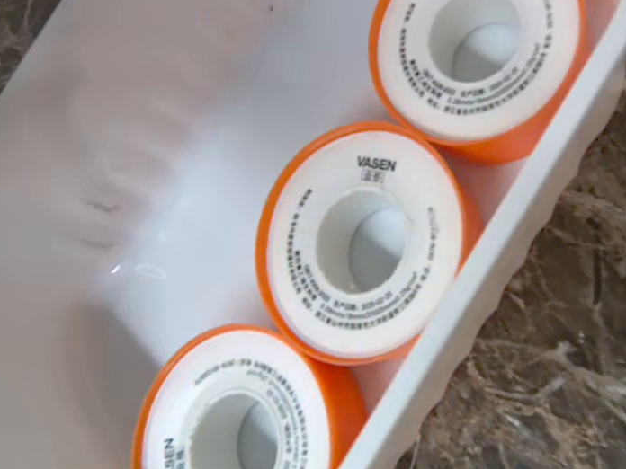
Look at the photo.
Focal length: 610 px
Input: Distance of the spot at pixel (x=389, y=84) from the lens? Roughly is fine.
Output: 20 cm.
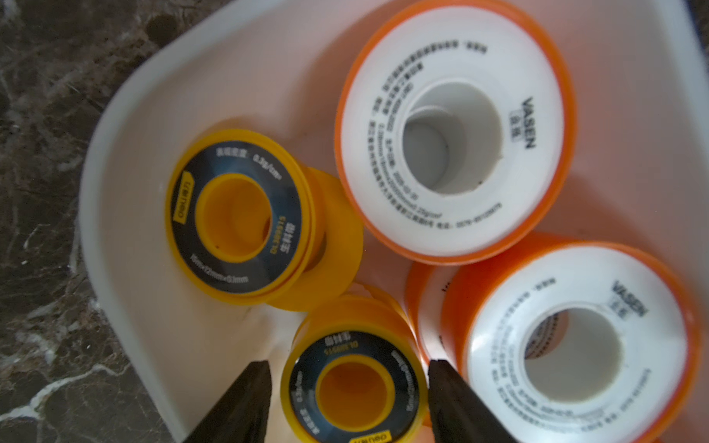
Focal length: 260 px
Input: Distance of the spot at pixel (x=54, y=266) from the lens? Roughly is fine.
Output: 14 cm.
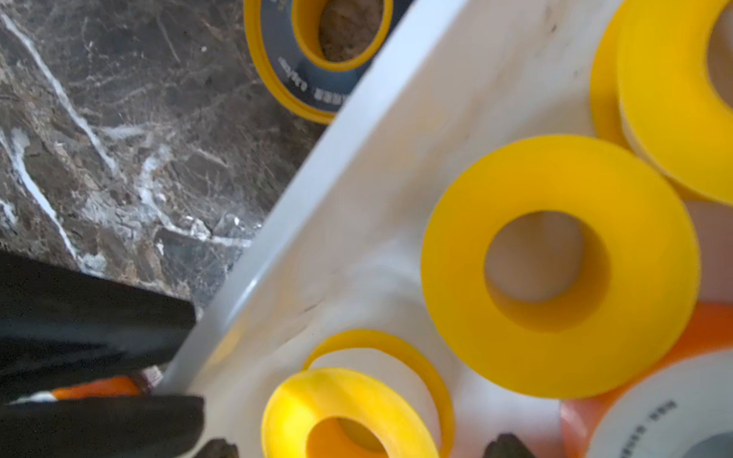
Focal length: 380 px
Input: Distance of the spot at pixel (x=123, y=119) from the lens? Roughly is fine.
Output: 15 cm.
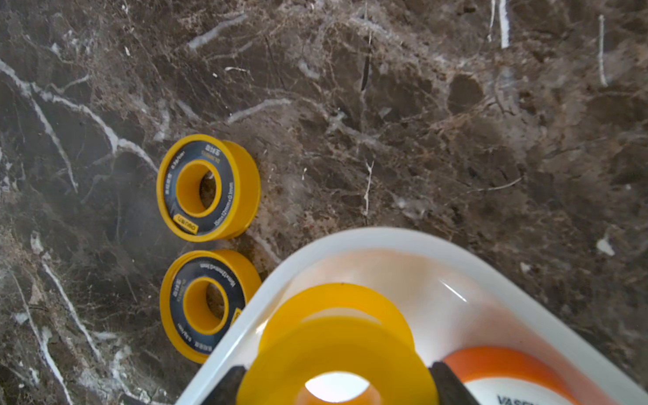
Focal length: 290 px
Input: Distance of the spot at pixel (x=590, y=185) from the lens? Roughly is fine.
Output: 12 cm.
